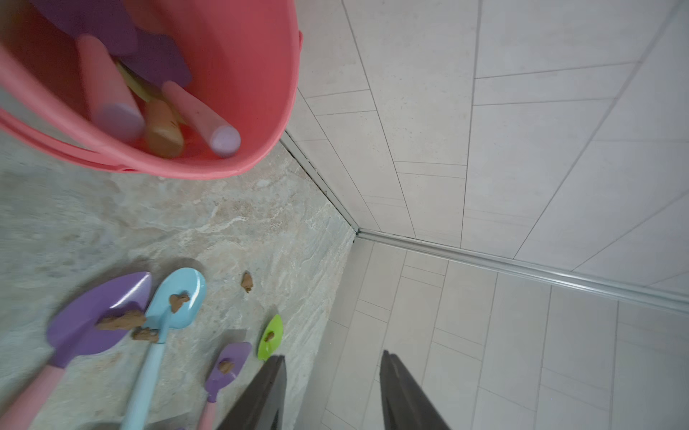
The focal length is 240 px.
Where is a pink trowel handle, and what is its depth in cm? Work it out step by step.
Pixel: (219, 133)
Opposite edges: (191, 126), (209, 107)
Size in pixels = sqrt((209 - 191)**2 + (126 - 107)**2) = 26 px
Actual size ~ 2.1 cm
Distance from the camera = focal length * actual size / size in pixels = 240 * 2.1 / 26 = 19.4 cm
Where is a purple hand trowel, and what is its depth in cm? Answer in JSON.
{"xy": [235, 353], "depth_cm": 44.2}
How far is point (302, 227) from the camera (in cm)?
56.8
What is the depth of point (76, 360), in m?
0.264
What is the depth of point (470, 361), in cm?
65.0
